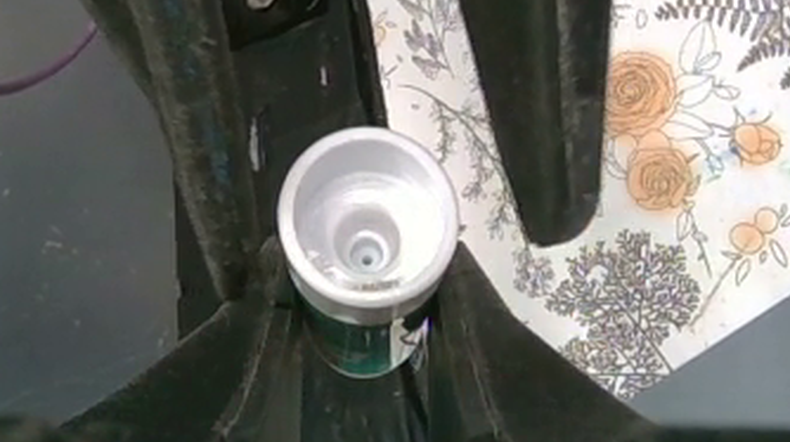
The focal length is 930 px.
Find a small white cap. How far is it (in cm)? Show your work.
Position in the image: (367, 211)
Edge pixels: (367, 128), (367, 325)
Size in pixels = 325 - 128 = 197 px
Physical size ≈ 2.1 cm
Distance from the camera = focal length * physical size / size in pixels = 930 * 2.1 / 197 = 9.9 cm
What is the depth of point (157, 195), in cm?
51.3
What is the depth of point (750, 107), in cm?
37.0
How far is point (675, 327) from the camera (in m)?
0.353
